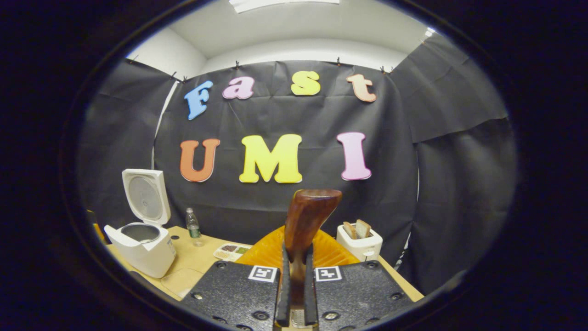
> does the spot at 373,233 sit closer to the lens than the spot at 225,146 does
Reply YES or NO.
YES.
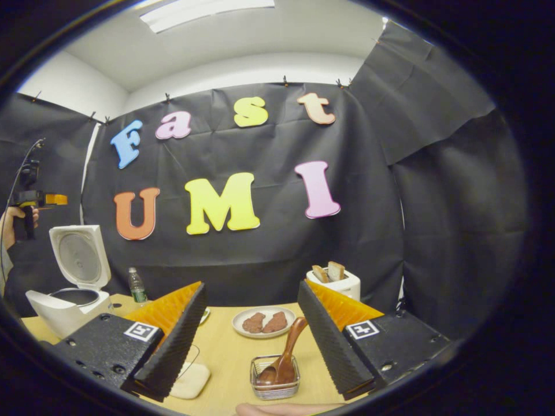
> does the spot at 103,248 sit closer to the lens than the spot at 303,241 does
Reply YES or NO.
YES.
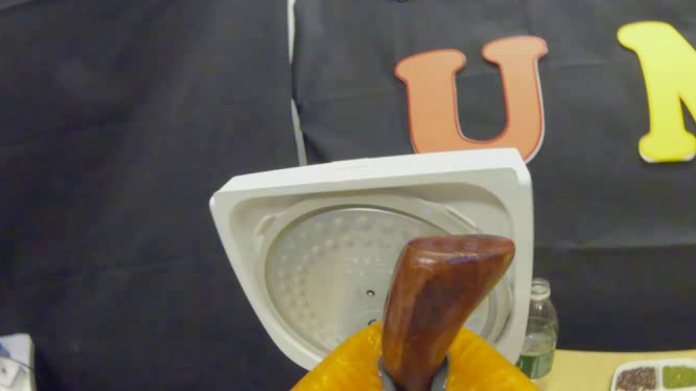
> does the spot at 662,54 sit closer to the lens than the spot at 278,6 does
Reply YES or NO.
YES.
